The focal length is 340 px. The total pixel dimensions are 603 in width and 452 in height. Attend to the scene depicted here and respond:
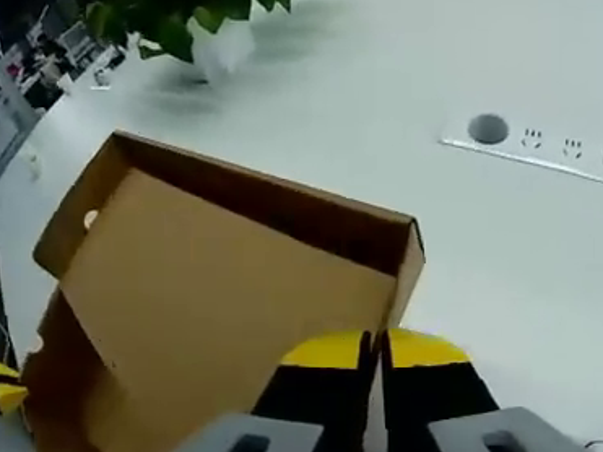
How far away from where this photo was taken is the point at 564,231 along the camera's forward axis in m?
0.210

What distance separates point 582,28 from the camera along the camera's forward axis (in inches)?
11.86

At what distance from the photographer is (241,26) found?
0.509 meters

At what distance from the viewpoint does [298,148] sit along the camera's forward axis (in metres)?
0.373

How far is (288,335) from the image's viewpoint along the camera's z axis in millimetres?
171

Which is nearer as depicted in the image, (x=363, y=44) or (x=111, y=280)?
(x=111, y=280)

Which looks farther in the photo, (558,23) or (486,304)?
(558,23)

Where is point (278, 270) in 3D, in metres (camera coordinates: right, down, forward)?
(-0.013, 0.025, 0.191)

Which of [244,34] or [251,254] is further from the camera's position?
[244,34]

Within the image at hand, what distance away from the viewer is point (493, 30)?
1.190ft

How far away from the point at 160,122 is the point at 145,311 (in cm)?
43.0

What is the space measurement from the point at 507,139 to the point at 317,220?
0.737 feet

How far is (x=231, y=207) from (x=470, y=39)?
15.14 inches

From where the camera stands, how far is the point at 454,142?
296 mm

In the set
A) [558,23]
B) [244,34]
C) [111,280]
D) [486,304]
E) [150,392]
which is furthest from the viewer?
[244,34]

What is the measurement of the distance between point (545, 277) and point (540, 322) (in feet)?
0.118

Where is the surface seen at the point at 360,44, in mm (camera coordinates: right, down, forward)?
(78, -265, 448)

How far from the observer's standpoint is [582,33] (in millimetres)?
297

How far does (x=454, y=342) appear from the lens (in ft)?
0.698

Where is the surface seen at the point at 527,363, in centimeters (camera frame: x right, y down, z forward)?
(14.4, 10.0, 18.1)

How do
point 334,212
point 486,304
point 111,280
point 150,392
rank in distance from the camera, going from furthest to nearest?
point 111,280 → point 486,304 → point 150,392 → point 334,212

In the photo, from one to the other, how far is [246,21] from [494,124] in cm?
45.3

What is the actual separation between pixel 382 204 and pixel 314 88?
8.45 inches
